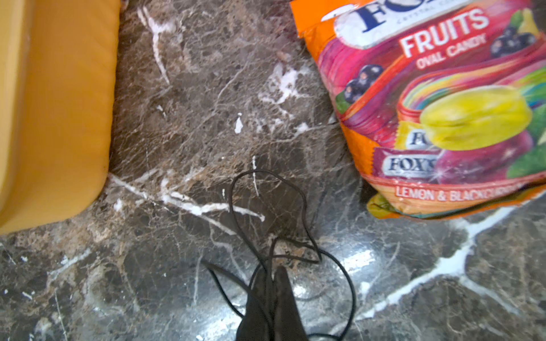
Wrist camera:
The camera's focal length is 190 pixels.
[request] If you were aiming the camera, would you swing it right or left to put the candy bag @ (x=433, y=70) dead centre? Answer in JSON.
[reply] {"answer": "right"}
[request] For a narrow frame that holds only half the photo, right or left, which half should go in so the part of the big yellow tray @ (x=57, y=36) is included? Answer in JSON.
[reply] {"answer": "left"}
